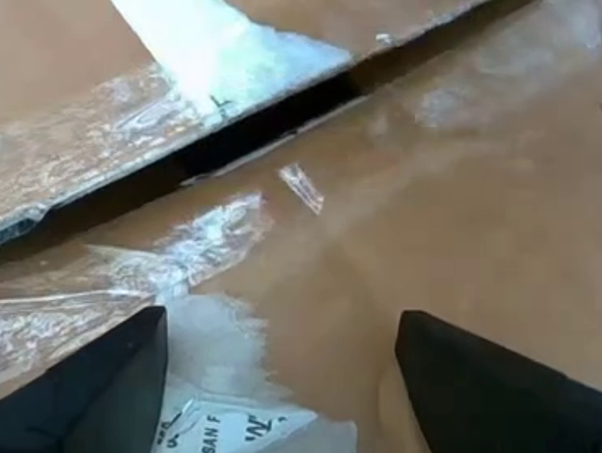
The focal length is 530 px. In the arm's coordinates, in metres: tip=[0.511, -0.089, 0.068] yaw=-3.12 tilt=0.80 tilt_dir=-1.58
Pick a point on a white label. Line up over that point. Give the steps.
White label: at (236, 432)
Spot straight below the gripper: (273, 335)
Error right in the image ~ -0.007 m
Error up in the image ~ -0.020 m
Image right, in the arm's axes = (cos(yaw), sin(yaw)) = (cos(-3.12), sin(-3.12)) = (-1.000, -0.022)
Image up, in the arm's axes = (-sin(yaw), cos(yaw)) = (0.022, -1.000)
Move = error right * image right + error up * image up = -0.007 * (-1.000, -0.022) + (-0.020) * (0.022, -1.000) = (0.007, 0.020) m
New position = tip + move = (0.511, -0.089) + (0.007, 0.020) = (0.518, -0.069) m
Distance to move = sqrt(0.007**2 + 0.020**2) = 0.021 m
Already lined up (within 0.02 m)? 0.021 >= 0.02, so no
